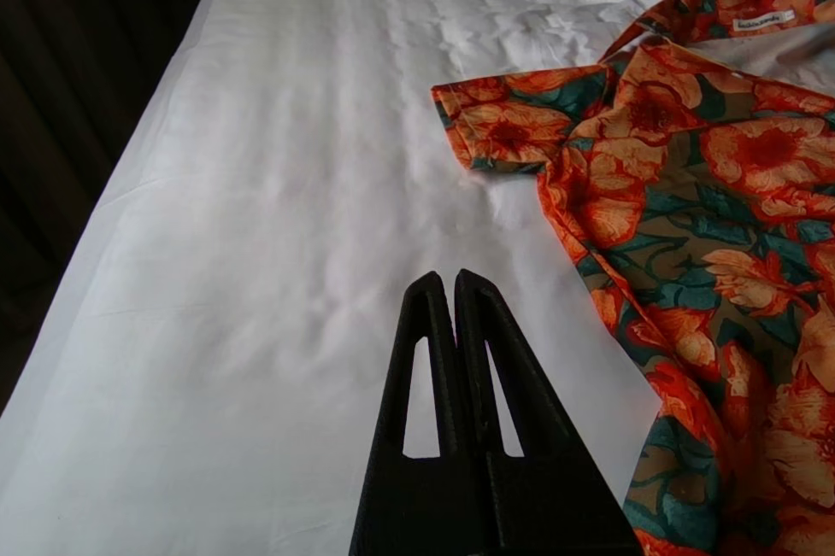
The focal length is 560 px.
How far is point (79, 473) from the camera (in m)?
0.27
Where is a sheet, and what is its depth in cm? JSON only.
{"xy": [166, 483], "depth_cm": 27.0}
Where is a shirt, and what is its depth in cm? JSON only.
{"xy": [743, 190], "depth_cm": 42.7}
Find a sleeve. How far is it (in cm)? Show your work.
Position in the image: (512, 114)
Opposite edges: (446, 131), (588, 115)
Apparent span = √((588 − 446)² + (131 − 115)²) = 143 px
True span ≈ 13.9 cm
Depth = focal length × true span / apparent span = 560 × 13.9 / 143 = 54.4 cm
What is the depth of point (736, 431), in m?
0.28
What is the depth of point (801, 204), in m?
0.40
